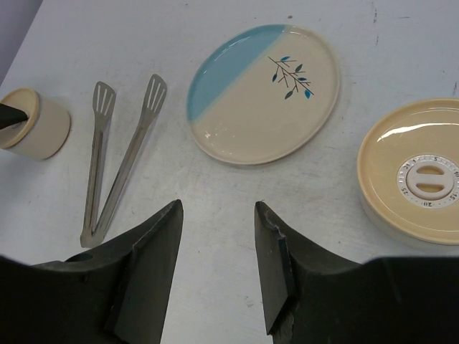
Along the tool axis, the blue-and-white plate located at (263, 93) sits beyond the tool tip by 0.24 m.
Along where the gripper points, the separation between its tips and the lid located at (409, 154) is 0.07 m.
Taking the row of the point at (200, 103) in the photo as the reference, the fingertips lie below it.
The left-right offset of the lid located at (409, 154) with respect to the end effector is 0.15 m to the right.
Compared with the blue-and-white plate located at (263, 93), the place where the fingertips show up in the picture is lower.
